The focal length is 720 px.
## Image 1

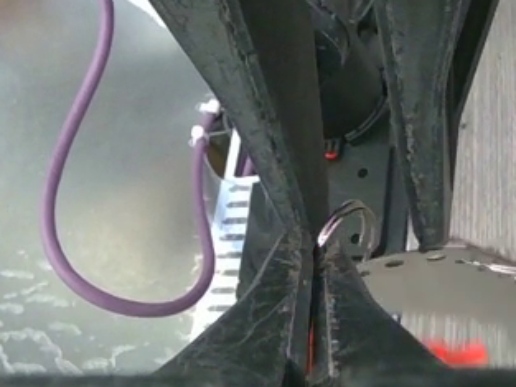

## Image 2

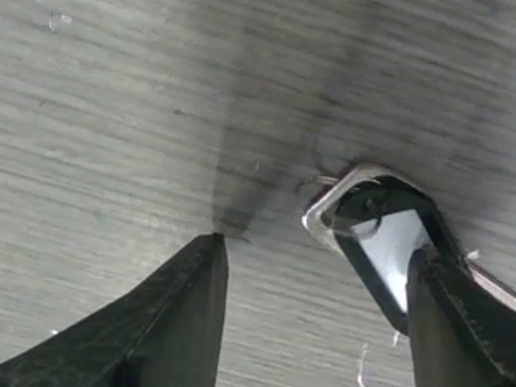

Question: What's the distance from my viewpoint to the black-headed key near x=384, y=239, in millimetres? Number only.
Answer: 145

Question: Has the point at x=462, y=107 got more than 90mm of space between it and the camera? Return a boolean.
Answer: true

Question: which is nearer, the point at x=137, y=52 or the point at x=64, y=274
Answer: point at x=137, y=52

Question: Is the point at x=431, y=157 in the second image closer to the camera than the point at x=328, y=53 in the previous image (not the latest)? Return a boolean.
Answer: true

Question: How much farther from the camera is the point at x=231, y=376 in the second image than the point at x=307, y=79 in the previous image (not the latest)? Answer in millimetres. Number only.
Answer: 28

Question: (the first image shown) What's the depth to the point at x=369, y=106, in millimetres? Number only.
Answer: 403

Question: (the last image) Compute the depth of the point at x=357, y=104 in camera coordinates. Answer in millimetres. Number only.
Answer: 130

